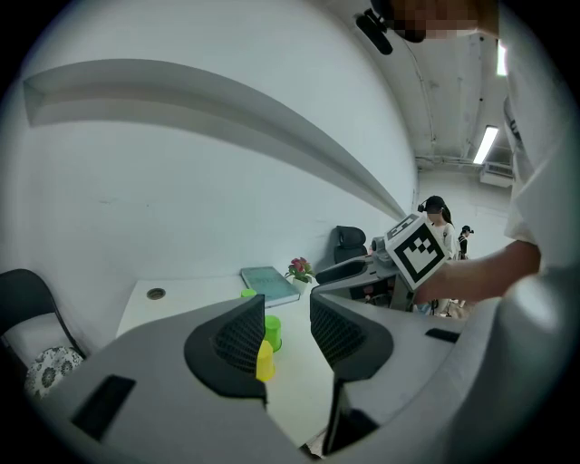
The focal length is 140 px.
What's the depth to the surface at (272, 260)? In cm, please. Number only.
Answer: 71.4
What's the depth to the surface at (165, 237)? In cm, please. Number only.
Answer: 39.9
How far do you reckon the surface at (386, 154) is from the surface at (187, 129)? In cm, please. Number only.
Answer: 156.7
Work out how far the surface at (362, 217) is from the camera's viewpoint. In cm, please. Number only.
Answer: 127.5
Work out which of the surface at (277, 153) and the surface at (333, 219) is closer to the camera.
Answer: surface at (277, 153)
